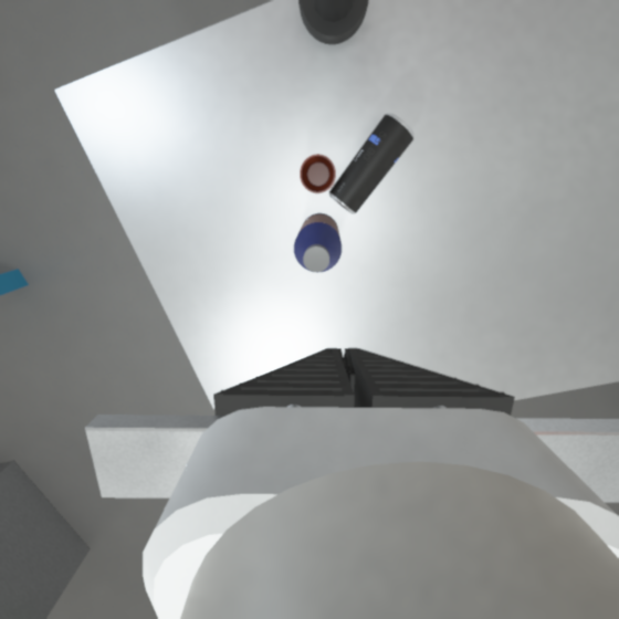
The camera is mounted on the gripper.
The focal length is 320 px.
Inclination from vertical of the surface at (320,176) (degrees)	89 degrees
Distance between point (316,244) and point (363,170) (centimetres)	16 cm
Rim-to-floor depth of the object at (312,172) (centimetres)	4 cm
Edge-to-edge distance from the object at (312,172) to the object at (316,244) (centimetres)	3 cm
